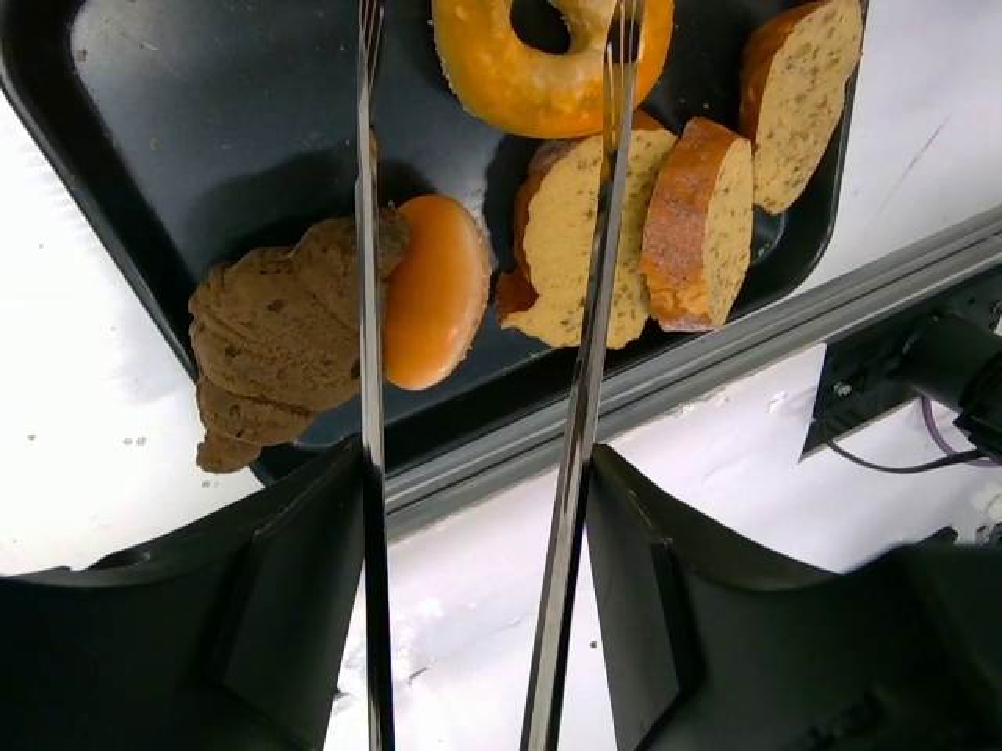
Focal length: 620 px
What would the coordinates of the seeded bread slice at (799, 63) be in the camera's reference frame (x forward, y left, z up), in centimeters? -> 26.4, -12.9, 13.8
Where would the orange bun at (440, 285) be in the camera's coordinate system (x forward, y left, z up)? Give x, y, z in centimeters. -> 24.0, 2.4, 3.7
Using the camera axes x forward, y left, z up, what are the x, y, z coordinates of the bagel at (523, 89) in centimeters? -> 22.5, -0.8, 10.7
